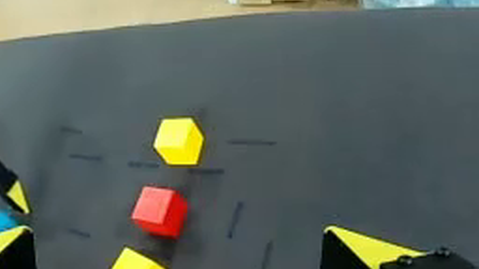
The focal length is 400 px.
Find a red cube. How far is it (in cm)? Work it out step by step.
Position in the image: (161, 210)
Endpoints: (137, 203), (185, 219)
Span in pixels = √((185 - 137)² + (219 - 203)²) = 51 px
True span ≈ 4.1 cm
Depth = focal length · true span / span in pixels = 400 · 4.1 / 51 = 32.2 cm
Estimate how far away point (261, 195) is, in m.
0.308
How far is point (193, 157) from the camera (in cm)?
34.9
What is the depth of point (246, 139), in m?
0.352
